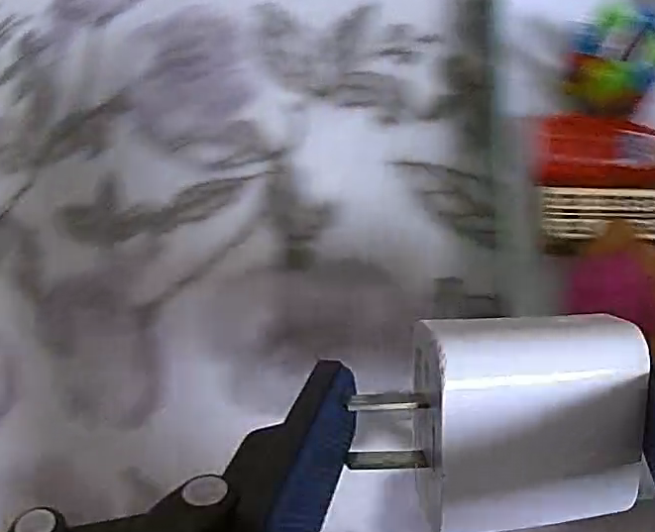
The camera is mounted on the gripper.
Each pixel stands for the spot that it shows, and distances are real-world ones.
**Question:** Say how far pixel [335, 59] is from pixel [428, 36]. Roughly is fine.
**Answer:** around 41 millimetres

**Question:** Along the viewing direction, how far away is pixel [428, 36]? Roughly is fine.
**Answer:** around 240 millimetres

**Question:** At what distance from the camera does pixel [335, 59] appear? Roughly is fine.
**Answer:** around 242 millimetres

